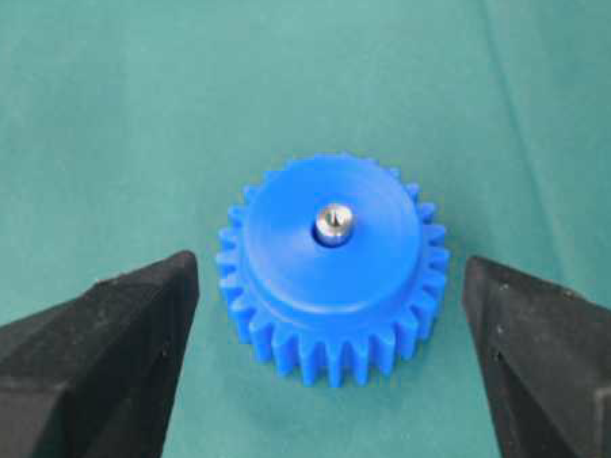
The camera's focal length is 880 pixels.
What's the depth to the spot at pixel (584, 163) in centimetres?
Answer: 34.4 cm.
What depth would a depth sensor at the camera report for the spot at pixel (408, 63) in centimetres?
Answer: 37.1 cm.
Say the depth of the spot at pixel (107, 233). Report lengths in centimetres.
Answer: 33.7 cm.
